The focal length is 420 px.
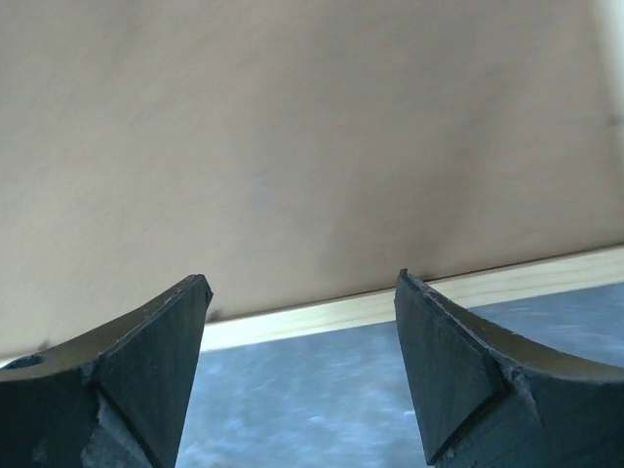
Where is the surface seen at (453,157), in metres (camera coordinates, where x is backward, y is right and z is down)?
(-0.216, 0.072, -0.039)

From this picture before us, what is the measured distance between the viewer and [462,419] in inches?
3.38

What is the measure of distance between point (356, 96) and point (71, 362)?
0.611 ft

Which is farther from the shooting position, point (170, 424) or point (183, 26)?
point (183, 26)

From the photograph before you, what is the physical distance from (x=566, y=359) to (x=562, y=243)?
0.522ft

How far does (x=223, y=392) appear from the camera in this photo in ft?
0.851

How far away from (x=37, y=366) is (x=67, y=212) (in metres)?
0.224

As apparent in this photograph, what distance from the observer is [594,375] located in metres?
0.061

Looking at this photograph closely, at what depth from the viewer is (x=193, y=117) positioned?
238mm

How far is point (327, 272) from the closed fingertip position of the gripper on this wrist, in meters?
0.086

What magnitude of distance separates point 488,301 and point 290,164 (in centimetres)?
12.8

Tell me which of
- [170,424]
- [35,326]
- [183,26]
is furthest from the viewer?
[35,326]

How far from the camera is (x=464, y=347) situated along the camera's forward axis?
85 millimetres

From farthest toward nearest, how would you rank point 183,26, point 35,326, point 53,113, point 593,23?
point 35,326
point 53,113
point 183,26
point 593,23

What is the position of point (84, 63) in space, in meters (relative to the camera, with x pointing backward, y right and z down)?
(-0.246, -0.135, -0.101)

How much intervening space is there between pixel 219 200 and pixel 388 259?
0.100m

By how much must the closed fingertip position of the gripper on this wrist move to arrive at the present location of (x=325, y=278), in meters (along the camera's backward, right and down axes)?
(-0.086, 0.012, 0.007)

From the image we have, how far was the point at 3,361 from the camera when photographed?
0.288m

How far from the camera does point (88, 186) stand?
0.840ft

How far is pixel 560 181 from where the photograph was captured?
0.209 m

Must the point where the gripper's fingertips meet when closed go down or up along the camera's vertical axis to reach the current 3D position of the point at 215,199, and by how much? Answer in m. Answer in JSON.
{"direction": "up", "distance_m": 0.037}

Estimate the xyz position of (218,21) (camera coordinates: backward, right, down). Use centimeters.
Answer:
(-22.8, -5.1, -11.6)

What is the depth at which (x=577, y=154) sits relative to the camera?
20.6 centimetres

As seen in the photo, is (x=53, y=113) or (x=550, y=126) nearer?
(x=550, y=126)

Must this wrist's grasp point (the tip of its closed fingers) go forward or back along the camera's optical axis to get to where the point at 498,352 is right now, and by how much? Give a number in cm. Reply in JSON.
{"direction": "back", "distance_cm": 7.1}

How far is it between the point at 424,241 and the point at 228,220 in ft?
0.359

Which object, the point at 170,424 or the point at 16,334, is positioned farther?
the point at 16,334
